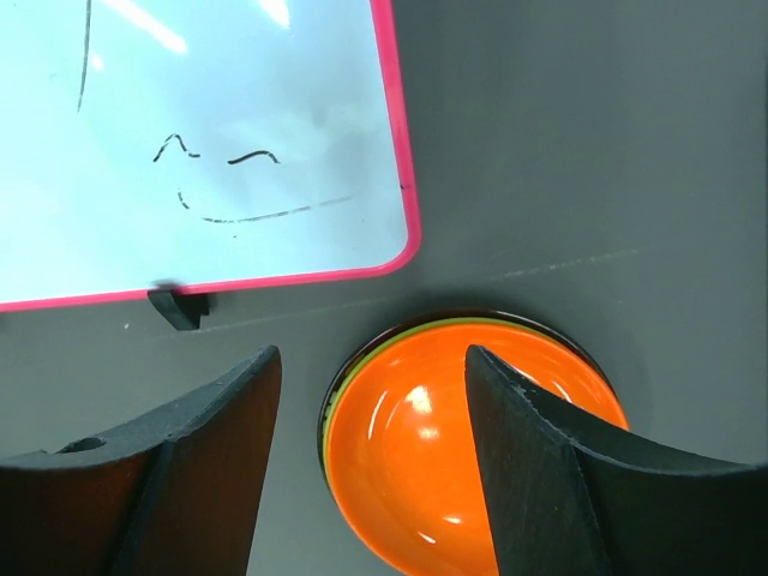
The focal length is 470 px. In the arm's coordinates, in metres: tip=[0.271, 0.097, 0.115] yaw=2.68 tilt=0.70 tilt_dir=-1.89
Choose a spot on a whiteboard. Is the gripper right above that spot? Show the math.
Whiteboard: pixel (196, 144)
Where the gripper would land: (397, 295)
Gap right in the image ≈ -0.067 m
Gap up in the image ≈ 0.067 m
Image right, in the arm's axes = (cos(yaw), sin(yaw)) = (cos(2.68), sin(2.68)) = (-0.895, 0.445)
Image up, in the arm's axes = (-sin(yaw), cos(yaw)) = (-0.445, -0.895)
Move = gap right × image right + gap up × image up = -0.067 × (-0.895, 0.445) + 0.067 × (-0.445, -0.895) = (0.030, -0.090) m
Goal = tip + move = (0.271, 0.097) + (0.030, -0.090) = (0.301, 0.007) m
Distance to move = √(0.030² + (-0.090)²) = 0.095 m
Lined up (within 0.02 m)? 0.095 ≥ 0.02, so no
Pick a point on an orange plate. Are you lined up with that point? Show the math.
Orange plate: pixel (399, 447)
Where the gripper would land: (397, 295)
Gap right in the image ≈ 0.002 m
Gap up in the image ≈ -0.083 m
Image right, in the arm's axes = (cos(yaw), sin(yaw)) = (cos(2.68), sin(2.68)) = (-0.895, 0.445)
Image up, in the arm's axes = (-sin(yaw), cos(yaw)) = (-0.445, -0.895)
Move = gap right × image right + gap up × image up = 0.002 × (-0.895, 0.445) + (-0.083) × (-0.445, -0.895) = (0.035, 0.075) m
Goal = tip + move = (0.271, 0.097) + (0.035, 0.075) = (0.306, 0.172) m
Distance to move = √(0.035² + 0.075²) = 0.083 m
Lined up (within 0.02 m)? 0.083 ≥ 0.02, so no
